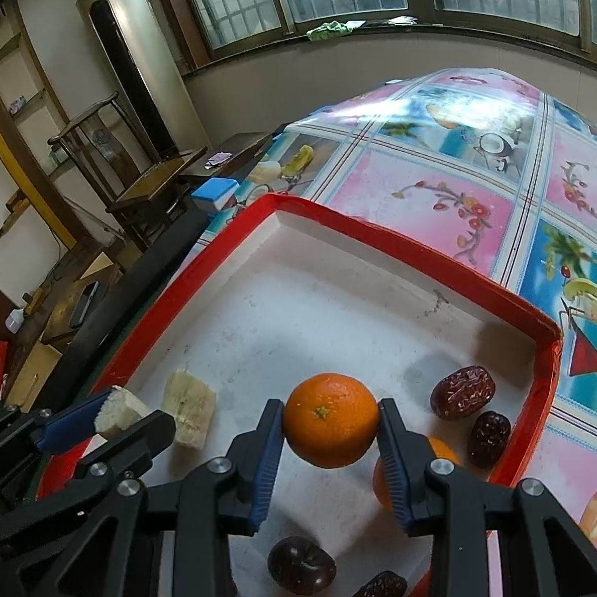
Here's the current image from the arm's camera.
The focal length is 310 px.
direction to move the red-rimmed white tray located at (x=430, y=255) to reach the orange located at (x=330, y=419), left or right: left
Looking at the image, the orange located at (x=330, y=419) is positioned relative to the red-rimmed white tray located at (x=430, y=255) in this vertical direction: down.
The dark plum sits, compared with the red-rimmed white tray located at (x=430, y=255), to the left in the photo.
